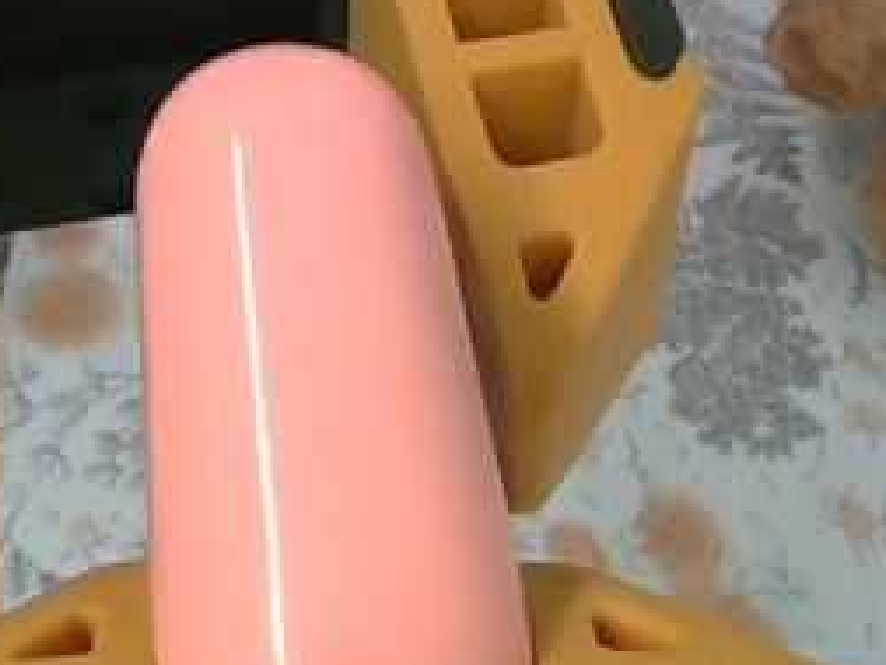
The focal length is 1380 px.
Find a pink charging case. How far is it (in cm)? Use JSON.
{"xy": [334, 467], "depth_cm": 7.7}
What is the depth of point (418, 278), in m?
0.09
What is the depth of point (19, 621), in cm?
8.3
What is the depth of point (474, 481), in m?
0.08
